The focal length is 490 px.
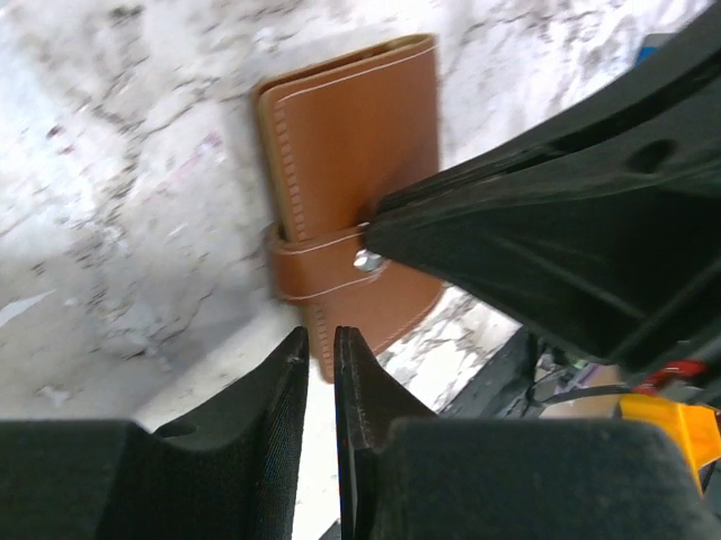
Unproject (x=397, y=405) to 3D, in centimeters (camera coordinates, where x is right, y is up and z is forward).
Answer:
(0.6, -2.4, 8.5)

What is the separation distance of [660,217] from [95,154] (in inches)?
5.25

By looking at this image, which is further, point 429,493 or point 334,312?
point 334,312

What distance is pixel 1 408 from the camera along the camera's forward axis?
0.112 meters

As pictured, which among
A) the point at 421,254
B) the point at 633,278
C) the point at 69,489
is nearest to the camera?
the point at 69,489

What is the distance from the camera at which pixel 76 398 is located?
124 mm

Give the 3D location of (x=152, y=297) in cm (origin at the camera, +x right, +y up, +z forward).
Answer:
(-5.7, -0.8, 13.2)

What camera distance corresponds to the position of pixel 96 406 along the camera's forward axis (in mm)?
129

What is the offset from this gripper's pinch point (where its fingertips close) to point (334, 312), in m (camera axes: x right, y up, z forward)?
(0.003, 0.006, 0.019)

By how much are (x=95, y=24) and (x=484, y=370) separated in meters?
0.282

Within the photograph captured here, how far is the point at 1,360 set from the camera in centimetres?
10.9

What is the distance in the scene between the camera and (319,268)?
155 millimetres

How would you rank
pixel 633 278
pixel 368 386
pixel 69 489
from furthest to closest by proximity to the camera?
pixel 633 278 → pixel 368 386 → pixel 69 489

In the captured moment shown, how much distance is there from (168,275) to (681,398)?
0.464 ft

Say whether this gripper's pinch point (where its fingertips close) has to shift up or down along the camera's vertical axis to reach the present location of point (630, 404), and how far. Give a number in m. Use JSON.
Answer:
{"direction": "down", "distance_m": 0.168}

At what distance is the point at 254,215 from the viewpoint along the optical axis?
14.9 centimetres

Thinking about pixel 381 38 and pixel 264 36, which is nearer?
pixel 264 36

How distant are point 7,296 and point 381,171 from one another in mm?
107

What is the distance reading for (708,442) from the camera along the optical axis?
0.698m

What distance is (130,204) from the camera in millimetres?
120

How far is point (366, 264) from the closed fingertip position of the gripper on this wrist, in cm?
3.1

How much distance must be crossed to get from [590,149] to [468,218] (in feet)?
0.112

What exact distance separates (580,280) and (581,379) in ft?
1.130

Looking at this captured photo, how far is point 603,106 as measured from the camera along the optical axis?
0.121 m

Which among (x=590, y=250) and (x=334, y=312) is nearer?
(x=590, y=250)

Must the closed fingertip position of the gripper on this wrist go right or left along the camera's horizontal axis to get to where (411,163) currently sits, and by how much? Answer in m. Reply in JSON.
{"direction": "right", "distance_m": 0.029}

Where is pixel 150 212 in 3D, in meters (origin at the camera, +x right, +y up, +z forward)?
(-0.055, 0.015, 0.125)
